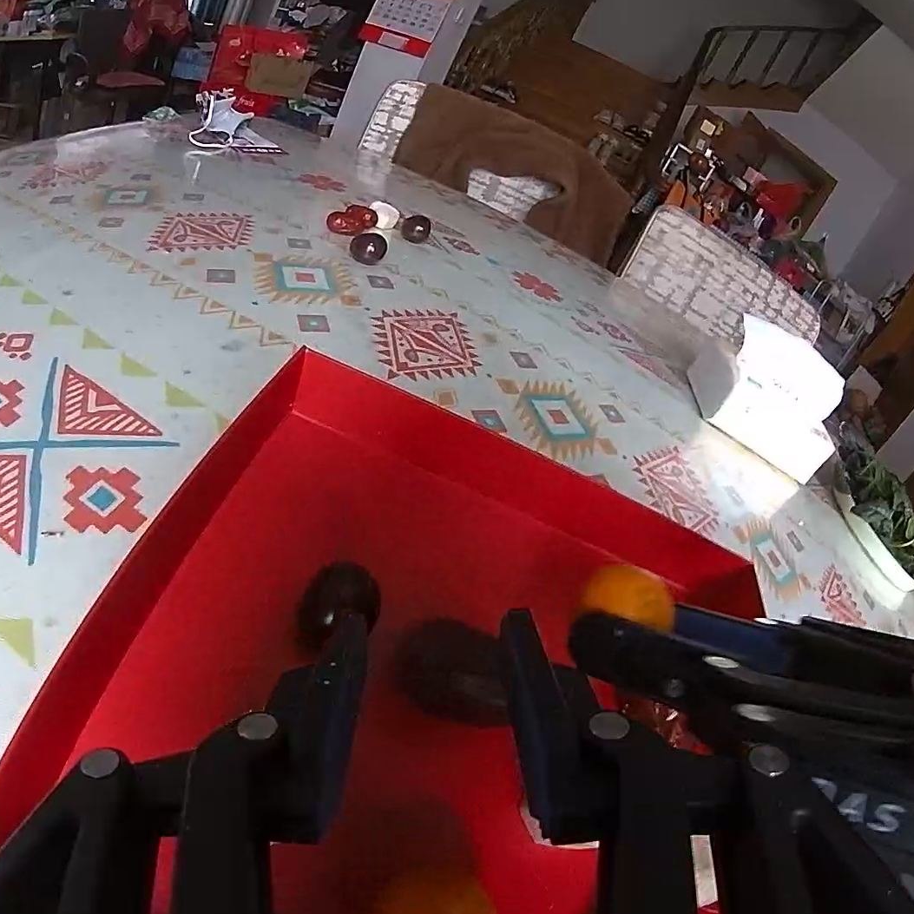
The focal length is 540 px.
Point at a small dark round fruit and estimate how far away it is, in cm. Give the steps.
Position in the image: (342, 587)
Edges: (297, 618), (378, 586)
Size in pixels = √((378 − 297)² + (618 − 586)²) = 87 px
True size ≈ 2.7 cm
Distance from the camera = focal length × true size / size in pixels = 540 × 2.7 / 87 = 16.8 cm
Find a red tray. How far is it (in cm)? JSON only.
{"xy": [332, 465], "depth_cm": 21.7}
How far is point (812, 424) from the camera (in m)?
0.40
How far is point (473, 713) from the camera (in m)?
0.16
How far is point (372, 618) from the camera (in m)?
0.16
